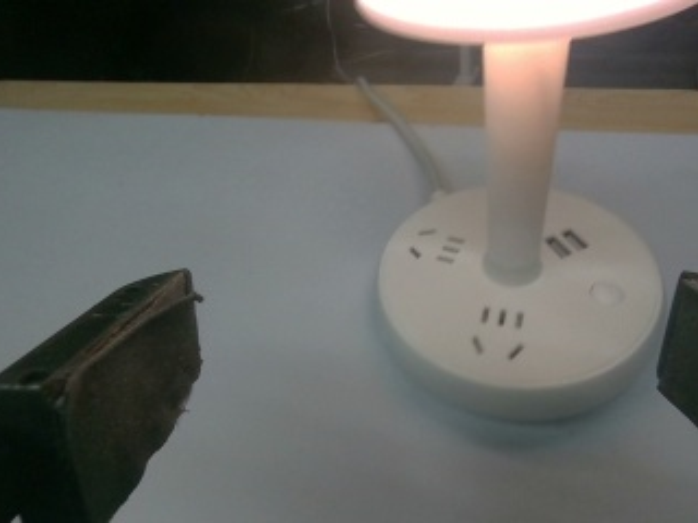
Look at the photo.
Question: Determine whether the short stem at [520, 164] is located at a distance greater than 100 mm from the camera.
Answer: Yes

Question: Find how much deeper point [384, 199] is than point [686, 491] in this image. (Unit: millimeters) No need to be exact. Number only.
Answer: 140

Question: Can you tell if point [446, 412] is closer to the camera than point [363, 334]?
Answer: Yes

